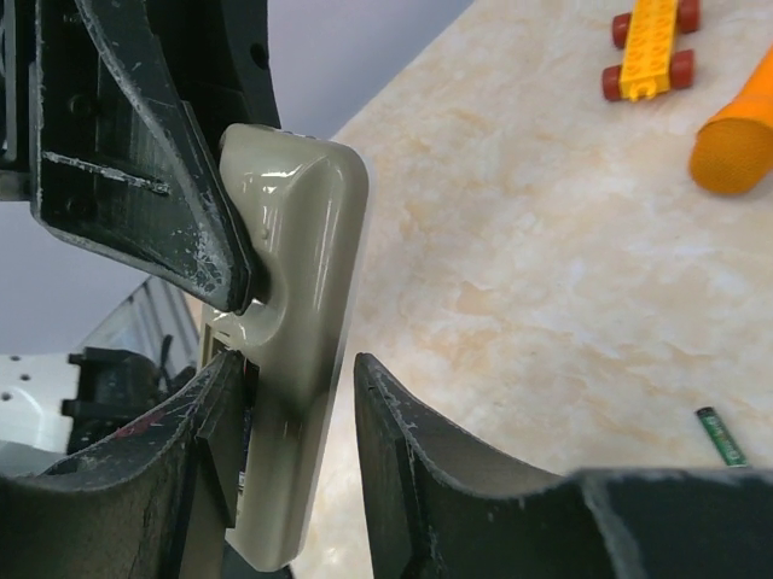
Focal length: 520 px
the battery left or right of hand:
Right
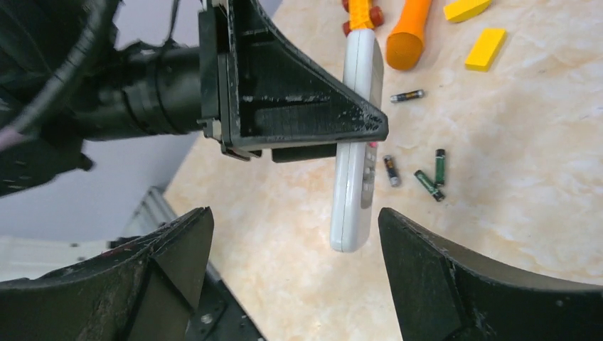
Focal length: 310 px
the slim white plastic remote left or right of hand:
Right
